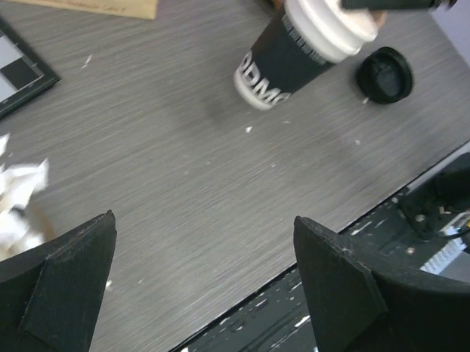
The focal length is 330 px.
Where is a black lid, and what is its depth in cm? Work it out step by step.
Pixel: (384, 73)
Endpoints: (370, 55), (400, 100)
Apparent size = √((400 - 370)² + (100 - 55)²) = 54 px
Physical size ≈ 8.8 cm
Distance from the camera = focal length × physical size / apparent size = 330 × 8.8 / 54 = 53.8 cm
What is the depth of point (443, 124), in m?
0.581
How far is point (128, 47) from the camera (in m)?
0.462
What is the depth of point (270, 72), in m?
0.328
